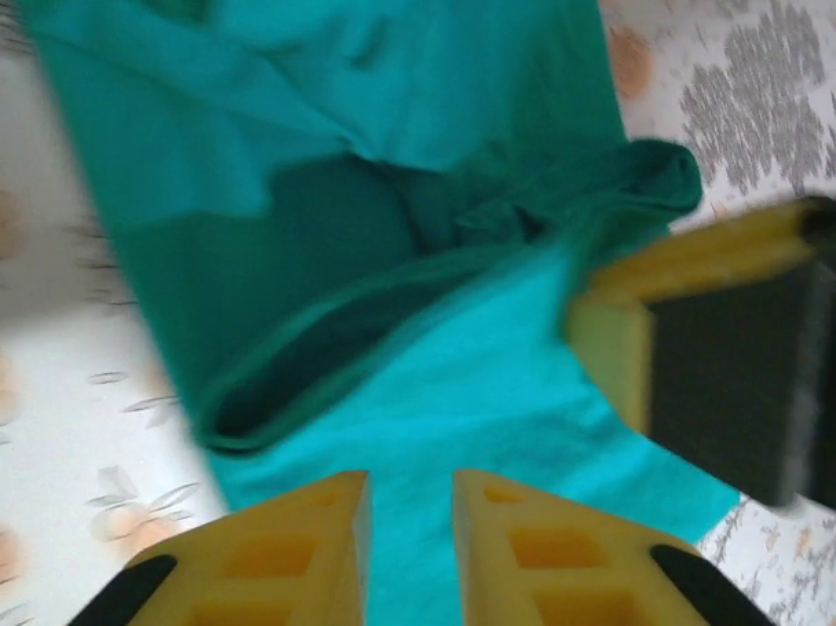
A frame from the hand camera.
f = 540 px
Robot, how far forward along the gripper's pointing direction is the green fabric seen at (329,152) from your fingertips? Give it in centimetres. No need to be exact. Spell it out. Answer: eight centimetres
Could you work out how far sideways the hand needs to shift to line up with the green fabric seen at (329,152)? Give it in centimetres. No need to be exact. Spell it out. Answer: left by two centimetres
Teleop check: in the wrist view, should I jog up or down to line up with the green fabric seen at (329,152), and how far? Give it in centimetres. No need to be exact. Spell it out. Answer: up by four centimetres
